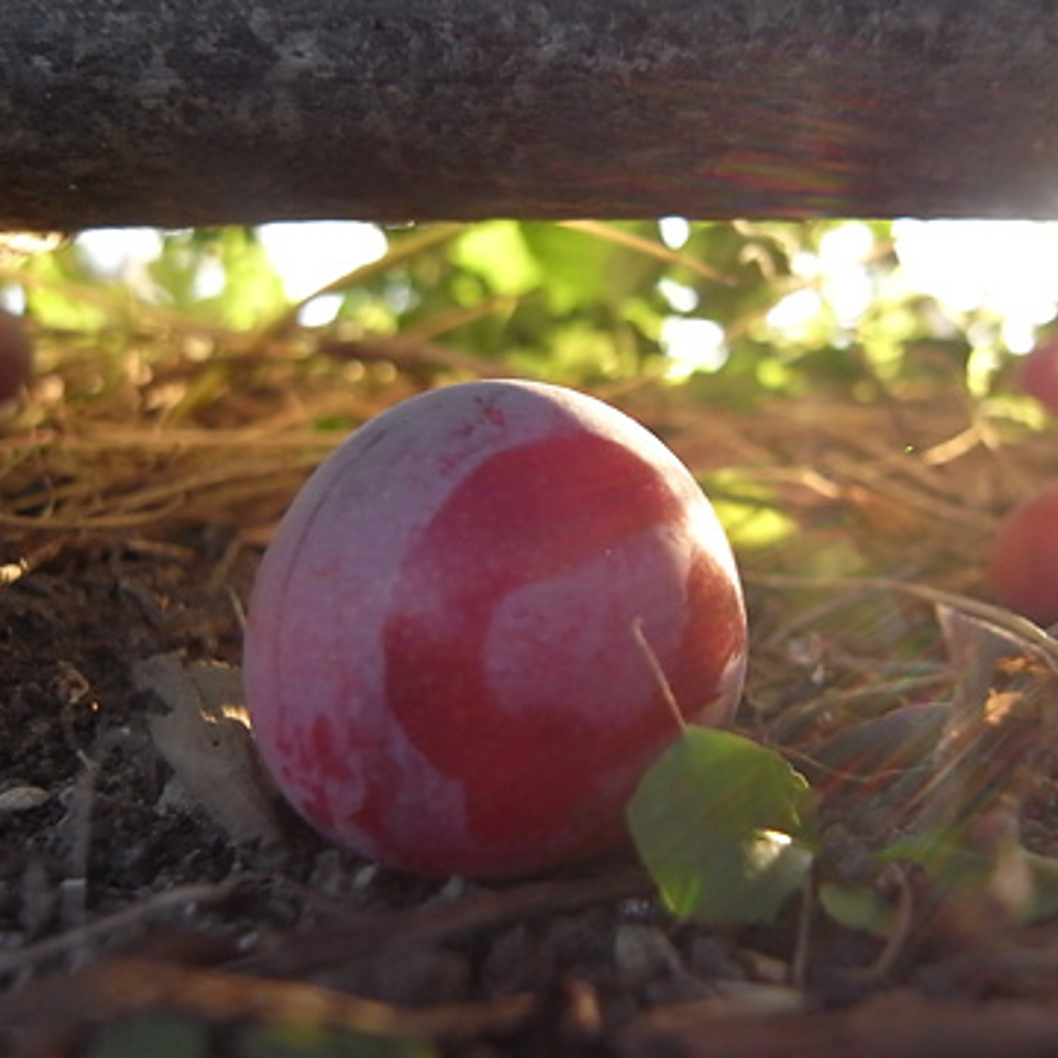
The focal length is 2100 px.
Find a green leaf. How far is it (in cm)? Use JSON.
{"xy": [724, 827], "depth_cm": 12.3}
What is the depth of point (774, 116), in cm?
14.8
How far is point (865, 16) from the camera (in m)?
0.143
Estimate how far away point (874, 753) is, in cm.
14.4
